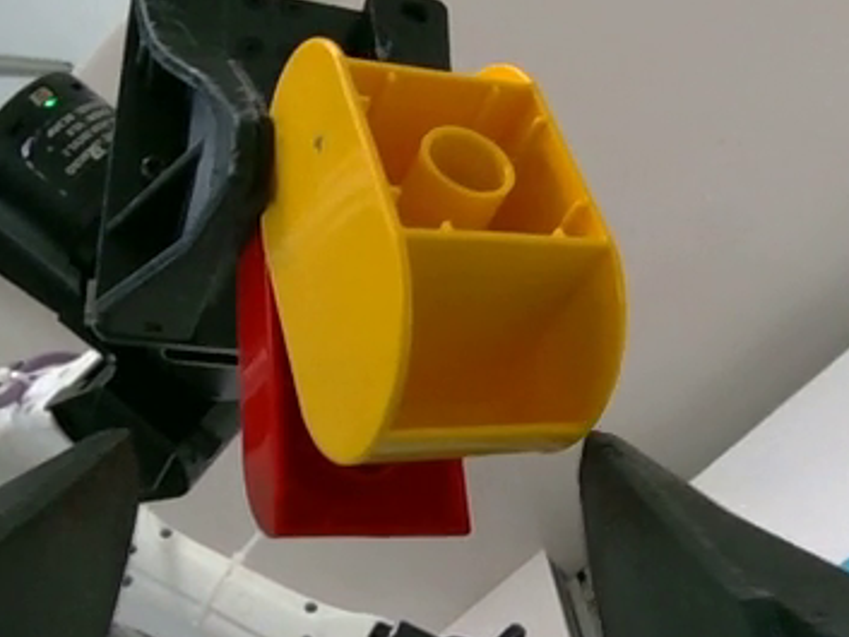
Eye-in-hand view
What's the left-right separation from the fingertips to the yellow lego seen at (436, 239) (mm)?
right by 11 millimetres

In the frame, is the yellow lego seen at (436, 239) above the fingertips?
yes

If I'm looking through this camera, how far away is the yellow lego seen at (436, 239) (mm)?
108 millimetres

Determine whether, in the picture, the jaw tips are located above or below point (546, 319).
below

